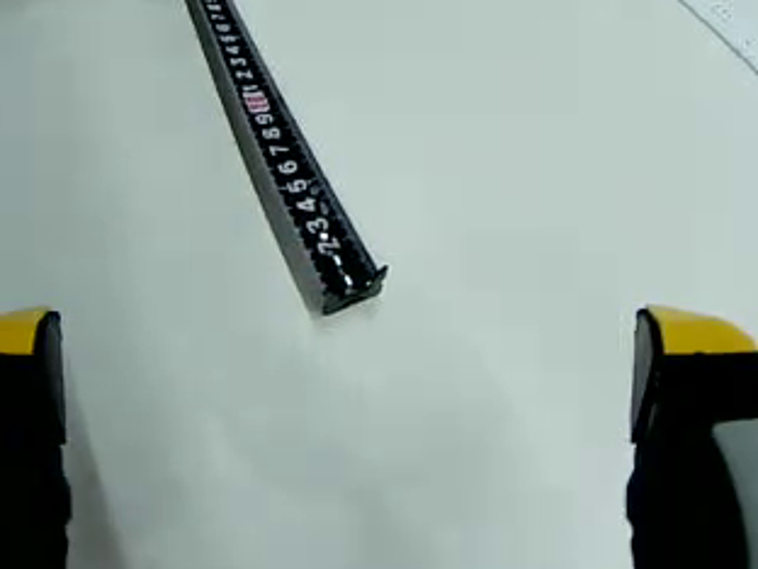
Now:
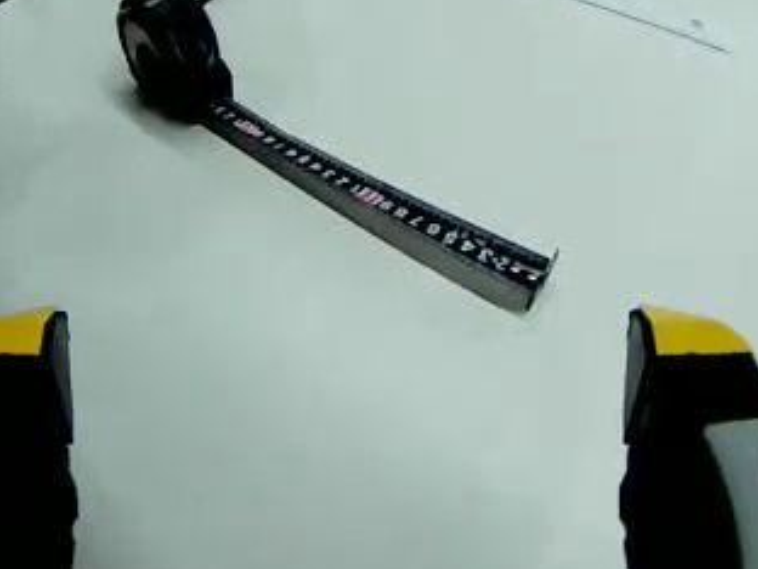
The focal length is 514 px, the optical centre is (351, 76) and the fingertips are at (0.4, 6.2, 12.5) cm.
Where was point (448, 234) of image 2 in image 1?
[298, 181]
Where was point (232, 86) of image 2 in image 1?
out of view
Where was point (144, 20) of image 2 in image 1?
out of view
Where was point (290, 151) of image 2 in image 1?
[223, 26]
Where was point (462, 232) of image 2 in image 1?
[314, 186]
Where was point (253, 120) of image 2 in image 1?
out of view
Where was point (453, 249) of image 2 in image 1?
[288, 202]
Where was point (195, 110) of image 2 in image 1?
out of view
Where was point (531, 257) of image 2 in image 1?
[362, 258]
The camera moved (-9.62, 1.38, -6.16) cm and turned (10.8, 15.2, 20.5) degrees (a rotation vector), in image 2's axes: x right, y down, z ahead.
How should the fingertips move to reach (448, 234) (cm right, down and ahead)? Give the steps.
Match in image 1: (298, 181)
Lens distortion: small
Corrected for the turn = (298, 181) rotated by (-10.8, -15.2, -20.5) degrees = (213, 335)
Shift in x = 213 - 448 = -235 px
Pixels from centre = 213 - 351 = -138 px
Depth = (focal length * move right - pixels from centre * move ahead) / shift = (514 * (-9.62) - (-138) * (-6.16)) / (-235) = (-4944.68 - 850.08) / (-235) = -5794.76 / (-235) = 24.7 cm
Right of the camera: about 4.8 cm
Down from the camera: about 7.9 cm
Offset = (right, down, depth) - fingertips = (4.8, 7.9, 24.7) - (0.4, 6.2, 12.5) = (4.4, 1.7, 12.2) cm
Would the fingertips close on that exact spot? no
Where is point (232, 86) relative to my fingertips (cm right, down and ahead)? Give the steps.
Match in image 1: out of view, so can't triangulate
Depth by eye: about 35.2 cm
Right of the camera: about -8.4 cm
Down from the camera: about 0.7 cm
Offset = (right, down, depth) - fingertips = (-8.4, 0.7, 35.2) - (0.4, 6.2, 12.5) = (-8.8, -5.5, 22.7) cm
Would the fingertips close on that exact spot? no
